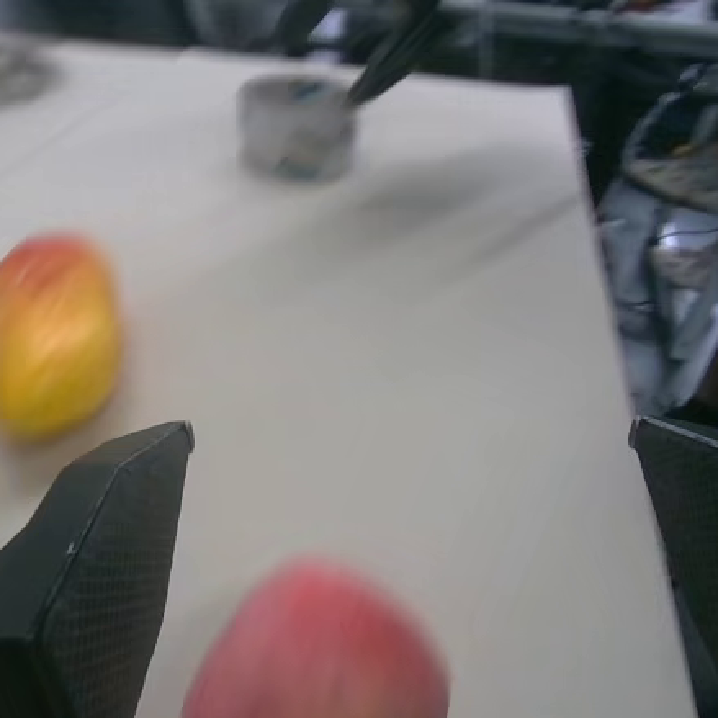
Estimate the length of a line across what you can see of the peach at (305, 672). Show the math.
Actual span ≈ 5.6 cm
Edge pixels: (200, 672), (445, 672)
Span in the image = 445 - 200 = 245 px
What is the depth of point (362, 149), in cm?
48.6
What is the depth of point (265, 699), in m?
0.132
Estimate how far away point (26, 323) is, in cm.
22.3
